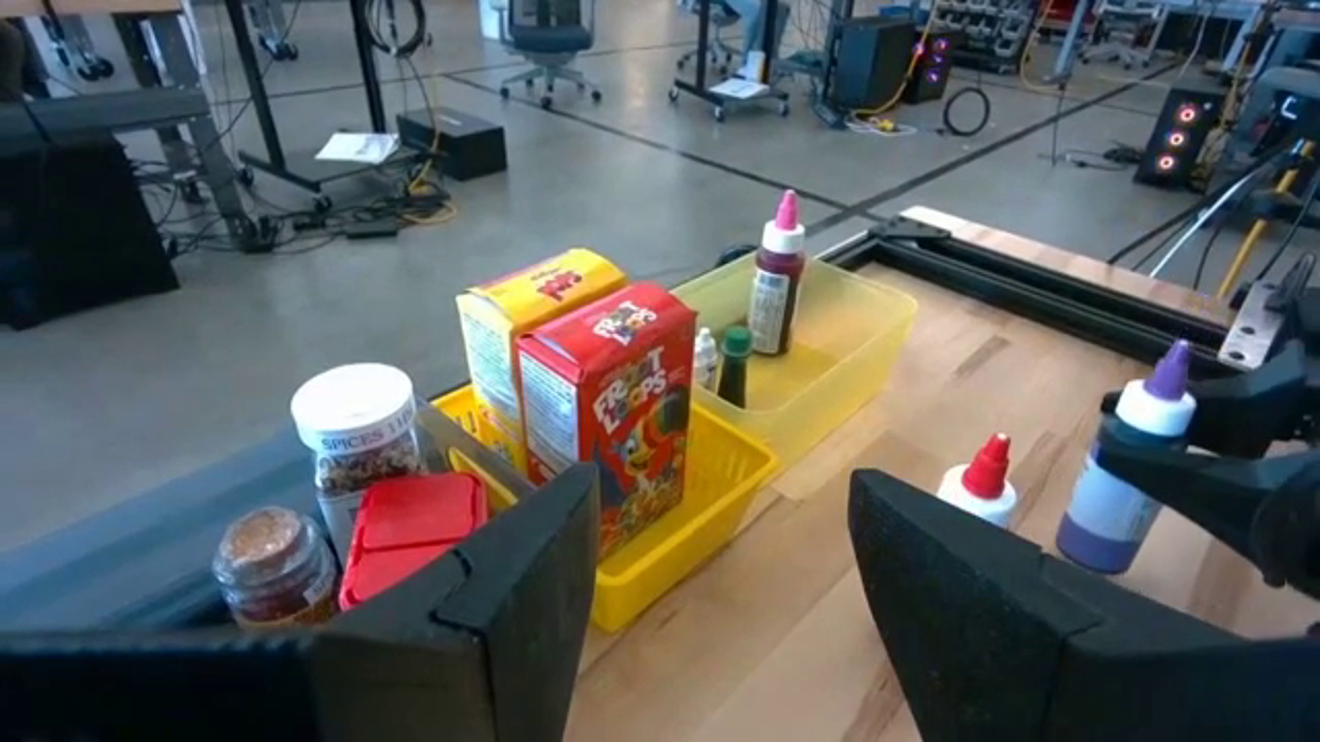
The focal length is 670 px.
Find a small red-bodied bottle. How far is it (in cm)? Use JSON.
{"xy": [780, 256], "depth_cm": 45.4}
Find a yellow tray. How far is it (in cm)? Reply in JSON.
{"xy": [731, 462], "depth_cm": 34.0}
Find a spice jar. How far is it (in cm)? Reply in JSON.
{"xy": [273, 565], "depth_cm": 25.4}
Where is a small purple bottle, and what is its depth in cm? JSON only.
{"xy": [1110, 514], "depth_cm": 30.7}
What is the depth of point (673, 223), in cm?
283.3
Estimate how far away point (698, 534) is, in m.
0.30
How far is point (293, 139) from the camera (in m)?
3.29
